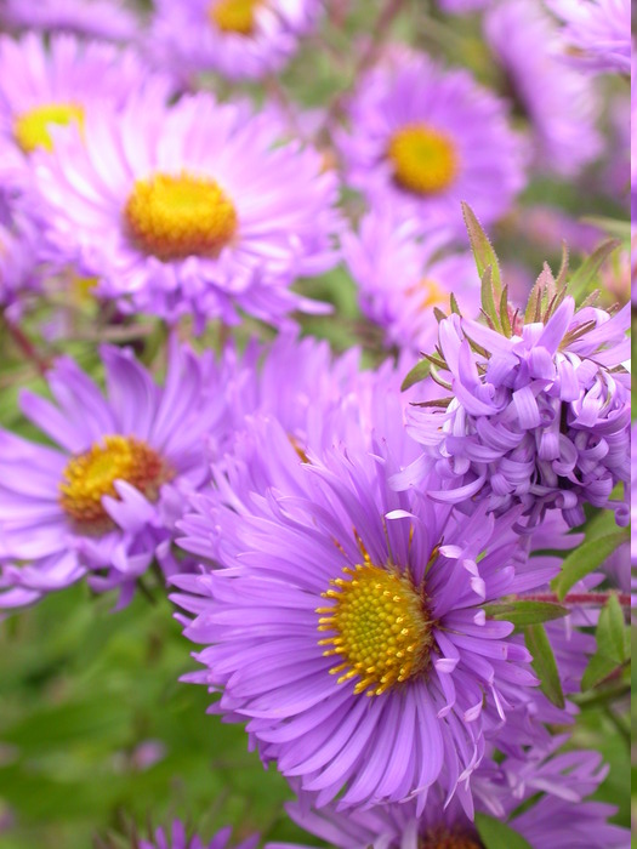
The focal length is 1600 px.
Depth reading at the pale purple flower at (318,603)? Measure in centimetres.
Answer:
16.0 cm
Check: the green leaf at (482,249) nearer than 30 cm to camera? (Y/N)
Answer:
Y
So how far away from us is the yellow disc floret at (376,627) in this picture? Measure in centimetres.
Answer:
15.8 cm
